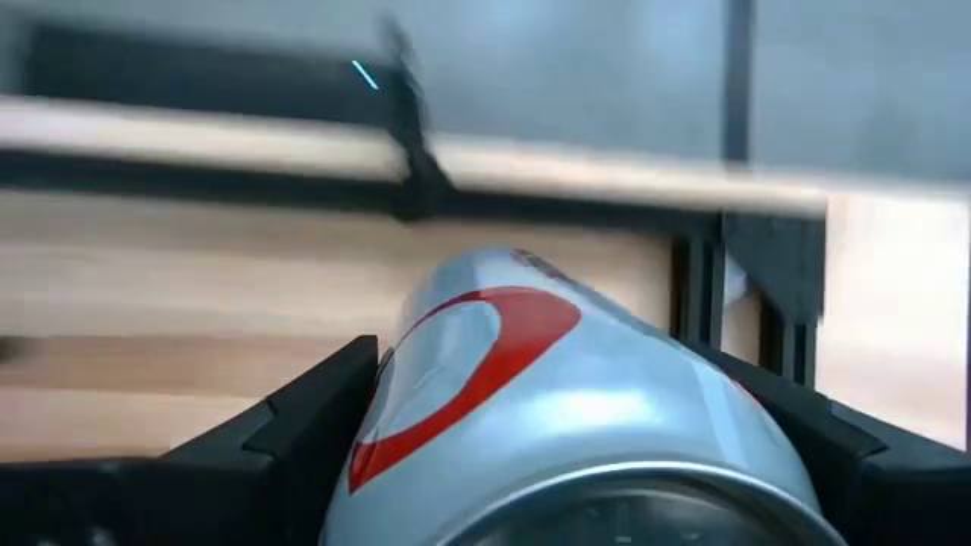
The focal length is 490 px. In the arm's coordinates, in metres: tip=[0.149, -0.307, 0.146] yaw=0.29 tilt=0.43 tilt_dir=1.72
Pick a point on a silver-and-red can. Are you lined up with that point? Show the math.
Silver-and-red can: pixel (562, 396)
Where the gripper would land: (542, 356)
Error right in the picture ≈ -0.005 m (measured in the arm's xy plane; from this camera angle, the point appears right of the landing spot)
Error up in the picture ≈ 0.000 m
Picture right, in the arm's axes = (cos(yaw), sin(yaw)) = (cos(0.29), sin(0.29)) = (0.958, 0.286)
Picture up, in the arm's axes = (-sin(yaw), cos(yaw)) = (-0.286, 0.958)
Move = error right × picture right + error up × picture up = -0.005 × (0.958, 0.286) + 0.000 × (-0.286, 0.958) = (-0.005, -0.001) m
Target = tip + move = (0.149, -0.307) + (-0.005, -0.001) = (0.144, -0.308) m
Length of the move = √((-0.005)² + (-0.001)²) = 0.005 m
Lined up (within 0.02 m)? 0.005 < 0.02, so yes
